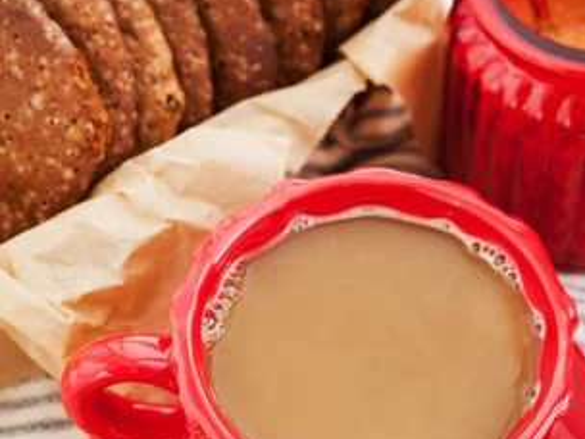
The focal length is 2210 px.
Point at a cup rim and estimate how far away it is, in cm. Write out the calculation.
Location: (406, 205)
Opposite edges: (172, 316), (572, 332)
Span in pixels = sqrt((572 - 172)^2 + (332 - 316)^2) = 400 px
Physical span ≈ 10.4 cm
Depth = focal length * physical span / span in pixels = 2210 * 10.4 / 400 = 57.5 cm
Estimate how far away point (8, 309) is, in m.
0.61
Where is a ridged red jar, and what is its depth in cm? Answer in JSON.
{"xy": [574, 116], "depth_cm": 62.2}
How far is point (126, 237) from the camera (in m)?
0.61
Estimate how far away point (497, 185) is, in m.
0.66
